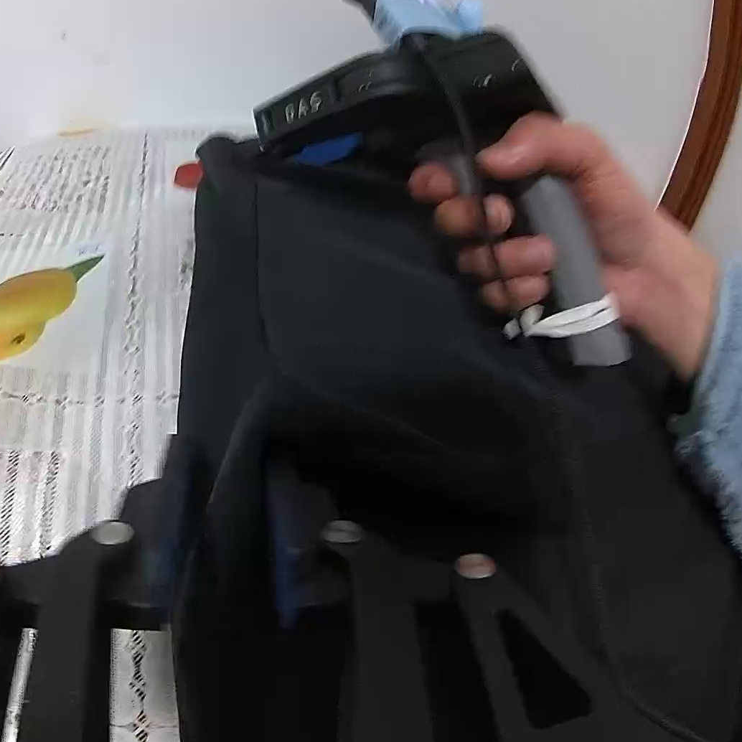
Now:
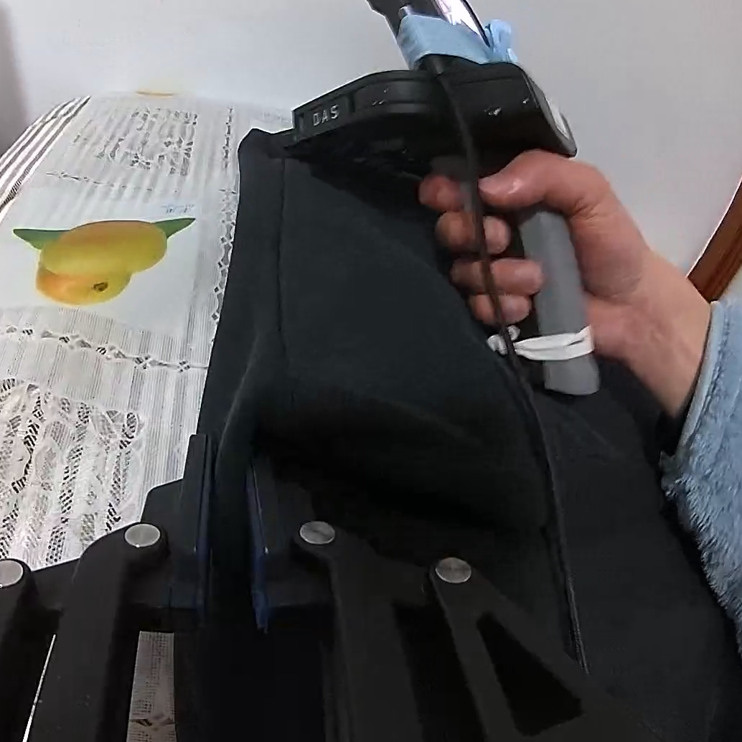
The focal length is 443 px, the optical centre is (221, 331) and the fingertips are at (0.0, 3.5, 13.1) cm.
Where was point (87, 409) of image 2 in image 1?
[16, 453]
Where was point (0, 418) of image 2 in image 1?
out of view
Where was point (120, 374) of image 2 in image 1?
[42, 417]
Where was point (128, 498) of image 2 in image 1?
[54, 528]
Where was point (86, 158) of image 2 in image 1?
[9, 212]
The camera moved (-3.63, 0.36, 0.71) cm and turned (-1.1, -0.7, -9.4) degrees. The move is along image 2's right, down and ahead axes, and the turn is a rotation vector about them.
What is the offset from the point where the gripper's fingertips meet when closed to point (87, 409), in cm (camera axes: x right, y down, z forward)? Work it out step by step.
Match in image 1: (16, 453)
Lens distortion: too large to triangulate
Depth by eye ≈ 14.3 cm
Right of the camera ≈ -4.5 cm
Down from the camera ≈ 2.6 cm
Offset = (right, down, depth) - fingertips = (-4.5, 2.6, 14.3) - (0.0, 3.5, 13.1) = (-4.5, -0.9, 1.2) cm
Between the fingers? maybe
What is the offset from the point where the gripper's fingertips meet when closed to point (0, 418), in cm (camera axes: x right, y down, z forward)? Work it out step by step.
Match in image 1: out of view, so can't triangulate
Depth by eye ≈ 13.4 cm
Right of the camera ≈ -7.5 cm
Down from the camera ≈ 2.9 cm
Offset = (right, down, depth) - fingertips = (-7.5, 2.9, 13.4) - (0.0, 3.5, 13.1) = (-7.5, -0.6, 0.3) cm
Between the fingers? no
